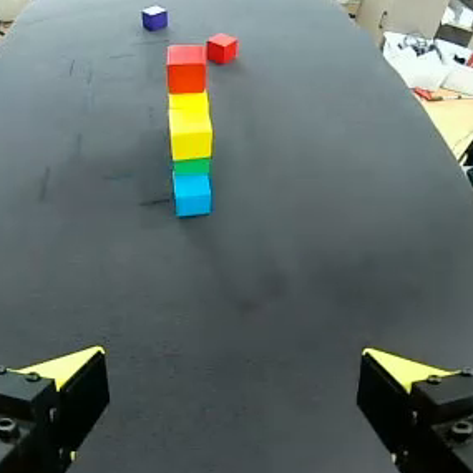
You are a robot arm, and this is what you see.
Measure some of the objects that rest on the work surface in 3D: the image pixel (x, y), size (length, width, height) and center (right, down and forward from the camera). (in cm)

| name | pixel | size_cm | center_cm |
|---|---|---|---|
| blue cube | [191, 191] | [2.9, 2.6, 3.4] | [-3.8, -3.2, 30.6] |

